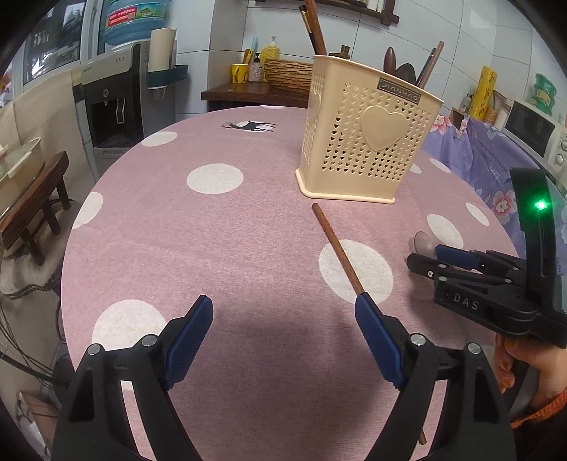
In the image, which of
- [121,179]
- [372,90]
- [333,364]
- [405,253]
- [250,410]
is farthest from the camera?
[121,179]

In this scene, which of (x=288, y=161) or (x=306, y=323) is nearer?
(x=306, y=323)

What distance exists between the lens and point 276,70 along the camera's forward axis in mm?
644

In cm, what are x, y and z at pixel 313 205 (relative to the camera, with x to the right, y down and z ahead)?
(3.1, -3.5, 22.6)

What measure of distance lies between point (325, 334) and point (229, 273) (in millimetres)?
85

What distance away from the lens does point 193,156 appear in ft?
0.920

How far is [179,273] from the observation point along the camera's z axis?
0.155 m

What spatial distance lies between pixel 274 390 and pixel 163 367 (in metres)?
0.077

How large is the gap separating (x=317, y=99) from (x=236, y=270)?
17.3cm

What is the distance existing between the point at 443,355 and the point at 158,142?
17.15 inches

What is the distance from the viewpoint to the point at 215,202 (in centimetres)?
21.7

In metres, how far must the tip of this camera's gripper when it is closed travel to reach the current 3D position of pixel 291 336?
0.032

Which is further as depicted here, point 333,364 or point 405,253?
point 405,253

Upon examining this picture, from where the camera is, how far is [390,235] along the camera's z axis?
0.219 metres

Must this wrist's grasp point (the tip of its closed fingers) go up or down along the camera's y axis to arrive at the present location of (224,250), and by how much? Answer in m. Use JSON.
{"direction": "up", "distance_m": 0.024}

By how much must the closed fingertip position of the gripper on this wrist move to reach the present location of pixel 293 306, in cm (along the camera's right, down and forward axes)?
(0.7, 1.5, 2.1)

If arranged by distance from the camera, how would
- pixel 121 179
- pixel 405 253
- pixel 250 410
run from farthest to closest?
pixel 121 179
pixel 405 253
pixel 250 410

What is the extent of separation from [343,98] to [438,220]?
225mm

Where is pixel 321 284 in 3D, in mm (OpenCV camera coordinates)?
(30, 37, 167)

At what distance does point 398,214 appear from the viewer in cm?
24.9

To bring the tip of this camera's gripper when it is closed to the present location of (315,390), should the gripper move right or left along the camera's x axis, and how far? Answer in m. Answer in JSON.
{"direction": "right", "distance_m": 0.020}

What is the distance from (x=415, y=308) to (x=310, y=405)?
12.1 cm

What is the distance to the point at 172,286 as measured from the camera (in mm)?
147

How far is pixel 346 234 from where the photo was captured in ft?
0.688

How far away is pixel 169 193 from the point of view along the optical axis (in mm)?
219

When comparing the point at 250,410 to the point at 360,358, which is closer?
the point at 250,410

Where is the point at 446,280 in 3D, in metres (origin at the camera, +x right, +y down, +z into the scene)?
(0.115, 0.030, 0.120)
